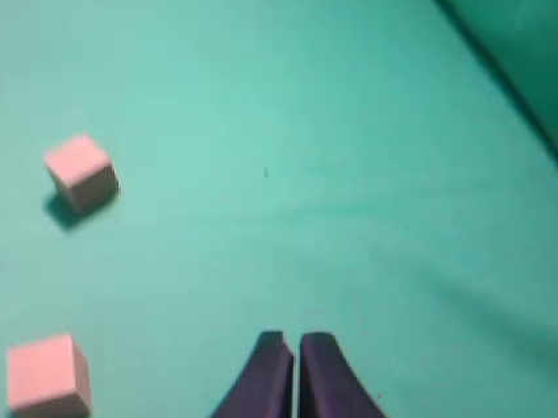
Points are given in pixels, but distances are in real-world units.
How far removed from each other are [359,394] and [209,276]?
28.5 cm

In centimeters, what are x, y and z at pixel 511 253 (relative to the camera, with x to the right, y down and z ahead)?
(13.5, 2.6, 37.5)

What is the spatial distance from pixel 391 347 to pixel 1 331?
0.21 m

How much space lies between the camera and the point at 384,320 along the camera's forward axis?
1.154 ft

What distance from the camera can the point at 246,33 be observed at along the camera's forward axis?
0.52m

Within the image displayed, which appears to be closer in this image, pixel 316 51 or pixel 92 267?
pixel 92 267

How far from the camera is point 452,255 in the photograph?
1.233 ft

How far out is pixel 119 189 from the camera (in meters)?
0.41

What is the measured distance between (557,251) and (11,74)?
0.40 meters

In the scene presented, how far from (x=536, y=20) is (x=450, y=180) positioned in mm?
117

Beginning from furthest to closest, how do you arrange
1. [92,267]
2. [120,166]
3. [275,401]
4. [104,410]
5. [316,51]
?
1. [316,51]
2. [120,166]
3. [92,267]
4. [104,410]
5. [275,401]

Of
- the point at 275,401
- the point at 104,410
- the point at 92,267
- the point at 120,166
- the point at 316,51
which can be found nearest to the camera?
the point at 275,401

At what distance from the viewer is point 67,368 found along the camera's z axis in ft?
1.01

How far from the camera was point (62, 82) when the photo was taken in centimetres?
48.3

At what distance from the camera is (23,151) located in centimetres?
44.0

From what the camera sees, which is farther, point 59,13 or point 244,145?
point 59,13

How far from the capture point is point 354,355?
1.116 feet

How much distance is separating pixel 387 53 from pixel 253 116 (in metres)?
0.12

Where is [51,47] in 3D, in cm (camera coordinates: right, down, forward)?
(-17.8, -12.7, 51.0)

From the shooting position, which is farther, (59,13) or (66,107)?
(59,13)

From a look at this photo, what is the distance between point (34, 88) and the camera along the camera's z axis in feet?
1.57

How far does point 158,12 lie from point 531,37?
295 mm

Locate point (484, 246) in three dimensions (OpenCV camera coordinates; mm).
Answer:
(121, 22, 379)
